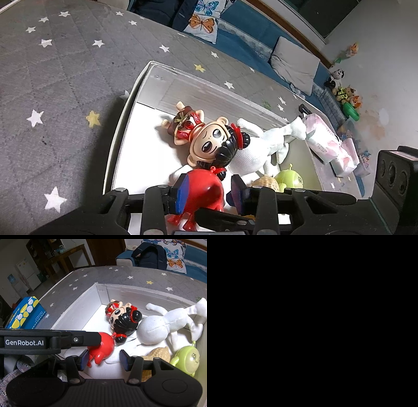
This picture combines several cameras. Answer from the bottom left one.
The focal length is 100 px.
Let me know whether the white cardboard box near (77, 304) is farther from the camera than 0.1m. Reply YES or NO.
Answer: YES.
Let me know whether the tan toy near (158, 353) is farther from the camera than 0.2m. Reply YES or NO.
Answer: NO.
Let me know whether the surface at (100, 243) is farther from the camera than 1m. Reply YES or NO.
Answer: YES.
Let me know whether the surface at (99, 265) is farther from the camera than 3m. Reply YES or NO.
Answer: NO.
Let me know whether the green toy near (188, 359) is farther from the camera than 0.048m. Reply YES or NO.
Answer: YES.
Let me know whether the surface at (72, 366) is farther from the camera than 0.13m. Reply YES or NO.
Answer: NO.
